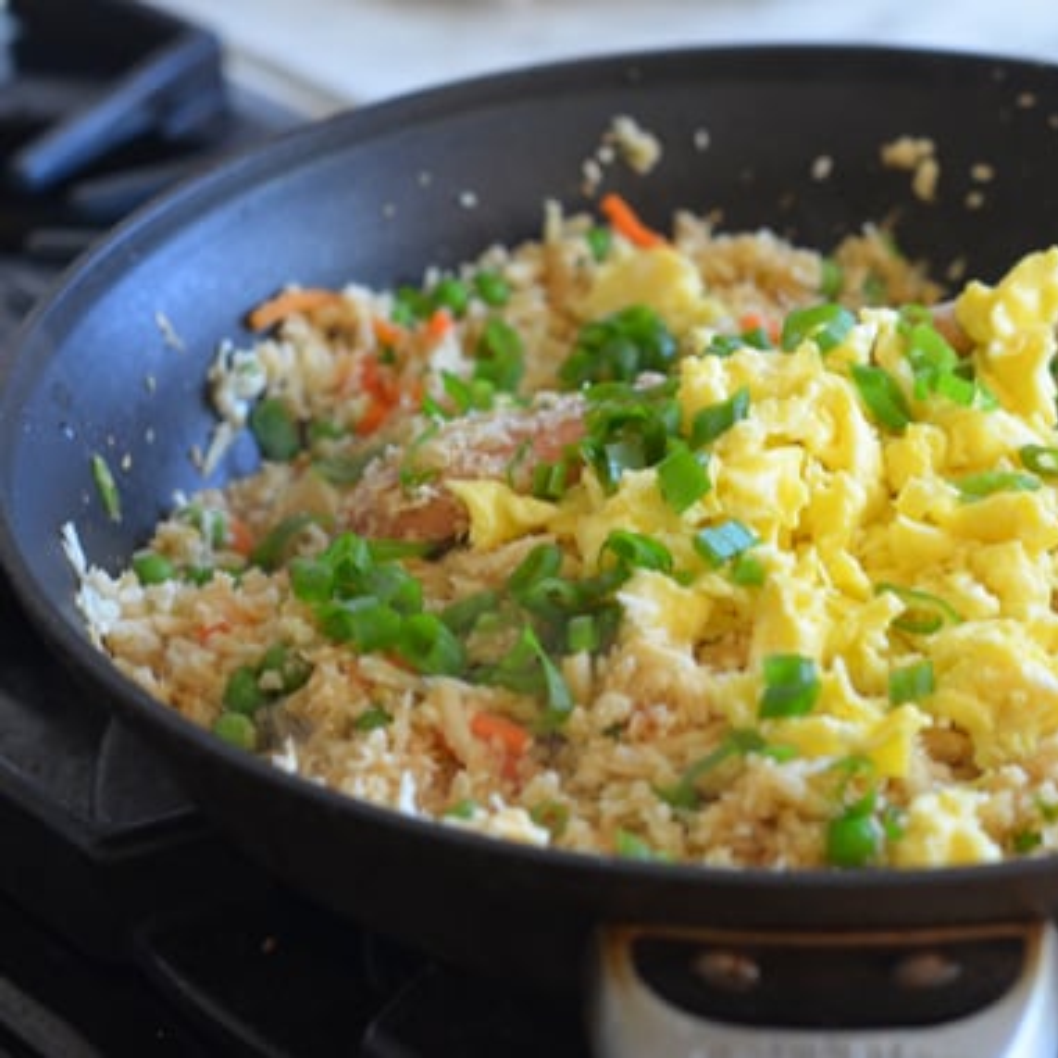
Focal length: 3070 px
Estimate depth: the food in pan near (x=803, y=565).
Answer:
52.1 centimeters
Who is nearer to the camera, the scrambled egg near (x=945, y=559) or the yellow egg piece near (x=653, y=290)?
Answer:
The scrambled egg
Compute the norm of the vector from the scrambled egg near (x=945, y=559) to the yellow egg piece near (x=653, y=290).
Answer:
13.1 centimeters
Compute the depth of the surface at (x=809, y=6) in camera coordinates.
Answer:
83.5 centimeters
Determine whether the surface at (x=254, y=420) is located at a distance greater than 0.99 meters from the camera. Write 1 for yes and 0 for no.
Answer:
0
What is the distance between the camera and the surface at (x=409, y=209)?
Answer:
64.1 centimeters
